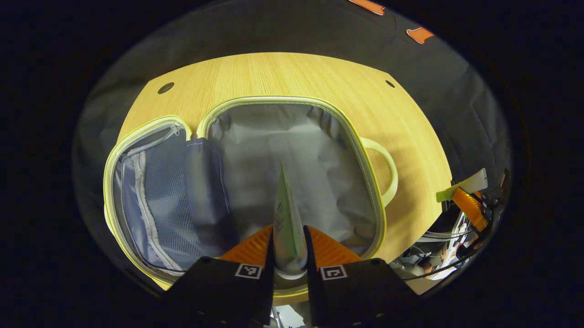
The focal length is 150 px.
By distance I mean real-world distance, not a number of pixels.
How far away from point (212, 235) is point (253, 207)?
8.5 cm

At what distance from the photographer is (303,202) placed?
0.226 meters

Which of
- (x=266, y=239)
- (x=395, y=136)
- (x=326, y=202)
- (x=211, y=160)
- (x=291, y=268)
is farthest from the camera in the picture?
(x=395, y=136)

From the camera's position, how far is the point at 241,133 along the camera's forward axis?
238mm

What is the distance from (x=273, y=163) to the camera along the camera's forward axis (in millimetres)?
239

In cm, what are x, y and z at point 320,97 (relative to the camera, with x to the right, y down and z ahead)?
(7.3, -19.8, 32.6)

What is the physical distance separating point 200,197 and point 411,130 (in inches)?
25.05

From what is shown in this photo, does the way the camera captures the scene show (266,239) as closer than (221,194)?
Yes

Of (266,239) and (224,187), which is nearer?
(266,239)

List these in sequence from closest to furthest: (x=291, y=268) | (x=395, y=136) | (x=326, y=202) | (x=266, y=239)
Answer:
(x=291, y=268) < (x=266, y=239) < (x=326, y=202) < (x=395, y=136)

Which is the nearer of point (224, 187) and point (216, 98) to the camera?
point (224, 187)

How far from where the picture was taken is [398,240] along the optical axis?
0.227 m

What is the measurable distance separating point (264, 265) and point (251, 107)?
22.8cm

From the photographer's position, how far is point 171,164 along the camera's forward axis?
0.174 metres

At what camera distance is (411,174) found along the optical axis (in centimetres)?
31.1

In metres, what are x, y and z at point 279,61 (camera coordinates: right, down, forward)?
(-0.036, -0.384, 0.350)

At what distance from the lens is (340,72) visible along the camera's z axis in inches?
15.50

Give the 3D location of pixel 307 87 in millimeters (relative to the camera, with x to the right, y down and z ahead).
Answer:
(43, -236, 330)

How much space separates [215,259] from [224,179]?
0.155 metres

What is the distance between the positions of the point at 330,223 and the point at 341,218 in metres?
0.022

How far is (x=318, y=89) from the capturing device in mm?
336

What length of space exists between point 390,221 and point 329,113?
0.288 metres

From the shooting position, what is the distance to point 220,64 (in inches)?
11.99
